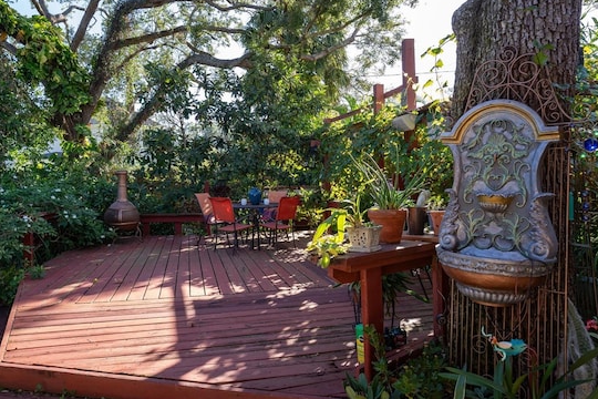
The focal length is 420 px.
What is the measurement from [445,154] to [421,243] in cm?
110

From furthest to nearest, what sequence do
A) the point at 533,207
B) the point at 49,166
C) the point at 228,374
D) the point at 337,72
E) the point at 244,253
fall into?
the point at 337,72, the point at 49,166, the point at 244,253, the point at 228,374, the point at 533,207

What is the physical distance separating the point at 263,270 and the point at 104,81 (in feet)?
25.1

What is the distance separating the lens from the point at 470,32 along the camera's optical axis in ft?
6.84

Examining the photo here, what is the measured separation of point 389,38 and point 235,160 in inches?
279

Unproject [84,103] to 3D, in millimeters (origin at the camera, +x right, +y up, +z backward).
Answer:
(-4605, 2058, -8685)

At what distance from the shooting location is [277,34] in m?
9.72

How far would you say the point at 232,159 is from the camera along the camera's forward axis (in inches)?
285

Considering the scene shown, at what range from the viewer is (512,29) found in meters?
1.92

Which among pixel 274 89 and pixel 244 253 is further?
pixel 274 89

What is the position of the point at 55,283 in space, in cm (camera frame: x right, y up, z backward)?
(-243, -83, -410)

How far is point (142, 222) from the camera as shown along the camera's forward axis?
7113 mm

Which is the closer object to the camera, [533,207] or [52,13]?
[533,207]

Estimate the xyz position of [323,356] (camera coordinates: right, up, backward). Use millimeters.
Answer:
(143, -925, -2508)

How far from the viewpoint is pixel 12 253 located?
407 centimetres

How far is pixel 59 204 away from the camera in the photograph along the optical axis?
5143mm

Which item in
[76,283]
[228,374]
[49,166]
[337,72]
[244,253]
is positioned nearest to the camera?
[228,374]

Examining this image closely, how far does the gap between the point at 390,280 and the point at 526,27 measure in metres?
1.50

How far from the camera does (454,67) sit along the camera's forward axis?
2283 mm

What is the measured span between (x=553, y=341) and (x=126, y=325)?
2.61 m

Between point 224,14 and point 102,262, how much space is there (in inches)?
371

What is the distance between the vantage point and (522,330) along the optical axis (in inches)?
76.5
